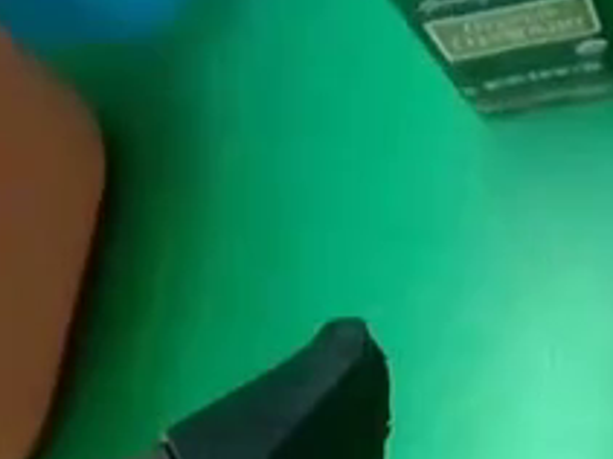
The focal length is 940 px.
Between point 321,82 and point 588,291, the one that lies farther from the camera is point 321,82.
When point 39,405 and point 579,71 are compared by distance to the camera, the closer is point 579,71.
In the real scene, point 565,303 and point 579,71 are separated by 55 mm, point to point.
Of point 565,303 and point 65,88, the more distant from the viewpoint is point 65,88.
distance from point 39,405 to point 65,88 is roughly 81 mm
The 3D distance between point 321,82 and point 588,291 comes to 95 mm.
